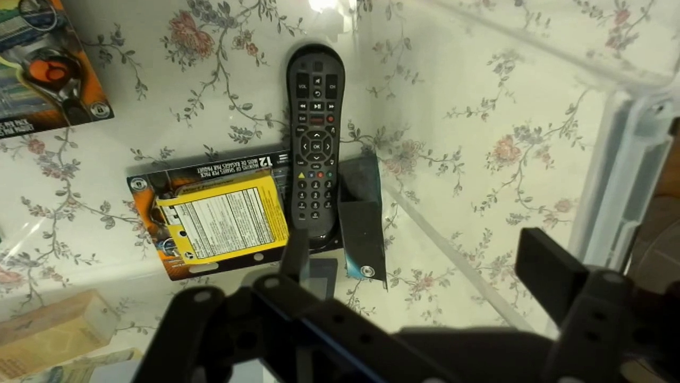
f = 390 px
Give me the longest visible dimension of the black remote. Reply in plain English.
I make the black remote about 19.3 cm.
What is the depth value of the tan box at 67,329? Reply in plain English.
It's about 41.2 cm away.
gripper aperture needed for the black remote? Reply in plain English.
Around 4.5 cm, I'd say.
Determine whether the yellow box at 225,218 is narrower than 19 cm. Reply YES or NO.
YES.
